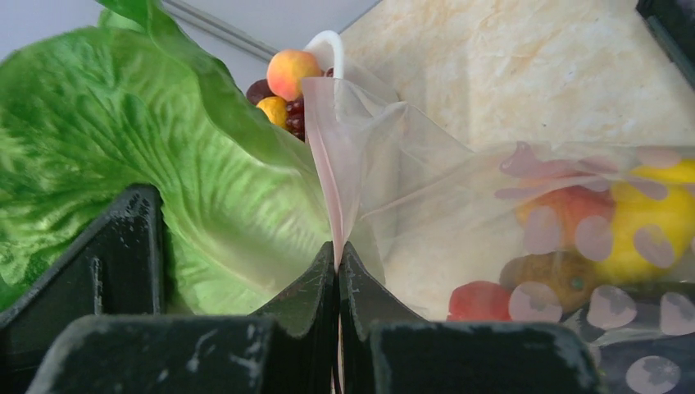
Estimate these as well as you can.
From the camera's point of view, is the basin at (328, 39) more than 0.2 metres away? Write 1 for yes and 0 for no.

1

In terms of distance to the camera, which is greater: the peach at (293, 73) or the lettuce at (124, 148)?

the peach

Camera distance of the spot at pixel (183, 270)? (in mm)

about 154 millimetres

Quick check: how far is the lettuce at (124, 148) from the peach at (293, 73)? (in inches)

about 15.6 inches

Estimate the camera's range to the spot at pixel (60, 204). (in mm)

about 144 millimetres

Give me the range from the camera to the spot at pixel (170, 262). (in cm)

about 15.4 centimetres

